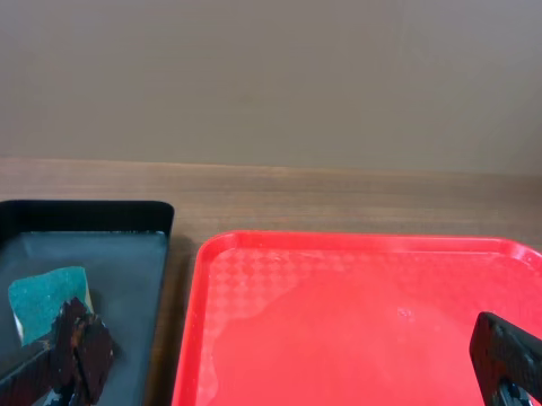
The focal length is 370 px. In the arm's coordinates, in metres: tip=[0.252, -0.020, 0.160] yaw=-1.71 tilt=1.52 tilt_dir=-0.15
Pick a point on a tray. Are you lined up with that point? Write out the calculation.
Tray: pixel (332, 315)
Spot straight below the gripper: below the picture
Gap right in the picture ≈ 0.059 m
Gap up in the picture ≈ 0.179 m
Picture right, in the arm's axes = (cos(yaw), sin(yaw)) = (cos(-1.71), sin(-1.71)) = (-0.139, -0.990)
Picture up, in the arm's axes = (-sin(yaw), cos(yaw)) = (0.990, -0.139)
Move = gap right · picture right + gap up · picture up = 0.059 · (-0.139, -0.990) + 0.179 · (0.990, -0.139) = (0.169, -0.083) m
Target = tip + move = (0.252, -0.020) + (0.169, -0.083) = (0.421, -0.103) m
Distance to move = √(0.169² + (-0.083)²) = 0.188 m
Lined up (within 0.02 m)? 0.188 ≥ 0.02, so no
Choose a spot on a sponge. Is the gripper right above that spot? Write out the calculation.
Sponge: pixel (38, 293)
Spot straight below the gripper: below the picture
Gap right in the picture ≈ -0.179 m
Gap up in the picture ≈ 0.145 m
Picture right, in the arm's axes = (cos(yaw), sin(yaw)) = (cos(-1.71), sin(-1.71)) = (-0.139, -0.990)
Picture up, in the arm's axes = (-sin(yaw), cos(yaw)) = (0.990, -0.139)
Move = gap right · picture right + gap up · picture up = -0.179 · (-0.139, -0.990) + 0.145 · (0.990, -0.139) = (0.168, 0.157) m
Target = tip + move = (0.252, -0.020) + (0.168, 0.157) = (0.420, 0.137) m
Distance to move = √(0.168² + 0.157²) = 0.230 m
Lined up (within 0.02 m)? 0.230 ≥ 0.02, so no
